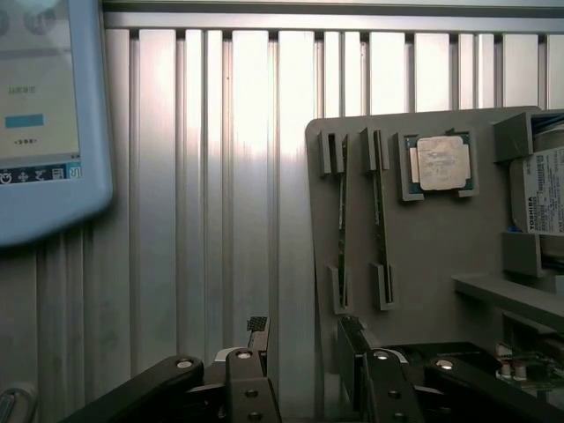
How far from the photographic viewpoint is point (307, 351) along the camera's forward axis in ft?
0.975

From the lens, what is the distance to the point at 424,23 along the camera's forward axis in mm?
304

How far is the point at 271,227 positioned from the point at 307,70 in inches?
5.53

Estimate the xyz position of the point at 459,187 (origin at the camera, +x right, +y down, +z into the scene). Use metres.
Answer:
(0.146, -0.023, 0.282)

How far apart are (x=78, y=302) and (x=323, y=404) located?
0.748 feet

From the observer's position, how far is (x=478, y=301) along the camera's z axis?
0.295 meters

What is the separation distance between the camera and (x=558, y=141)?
0.239 m

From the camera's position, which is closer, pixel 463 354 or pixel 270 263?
pixel 463 354

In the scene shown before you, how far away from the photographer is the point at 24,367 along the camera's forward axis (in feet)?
0.963

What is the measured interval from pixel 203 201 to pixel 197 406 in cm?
21.8

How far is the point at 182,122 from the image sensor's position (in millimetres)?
298

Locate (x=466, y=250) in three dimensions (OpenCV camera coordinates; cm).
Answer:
(15.9, 3.0, 29.4)

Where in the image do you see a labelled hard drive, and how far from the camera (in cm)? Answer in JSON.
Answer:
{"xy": [545, 189], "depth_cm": 25.2}

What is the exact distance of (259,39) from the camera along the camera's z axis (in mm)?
300

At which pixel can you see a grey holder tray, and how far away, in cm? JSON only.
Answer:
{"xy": [423, 264], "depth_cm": 29.3}

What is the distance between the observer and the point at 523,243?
10.72 inches

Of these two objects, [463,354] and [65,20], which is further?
[65,20]

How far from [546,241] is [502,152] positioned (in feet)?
0.261

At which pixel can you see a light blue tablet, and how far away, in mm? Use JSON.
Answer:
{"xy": [44, 123], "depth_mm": 264}

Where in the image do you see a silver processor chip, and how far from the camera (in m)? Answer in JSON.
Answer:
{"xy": [437, 163], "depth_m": 0.281}

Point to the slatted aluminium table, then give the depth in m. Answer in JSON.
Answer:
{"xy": [220, 175], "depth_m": 0.298}

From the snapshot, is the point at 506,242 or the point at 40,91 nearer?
the point at 40,91
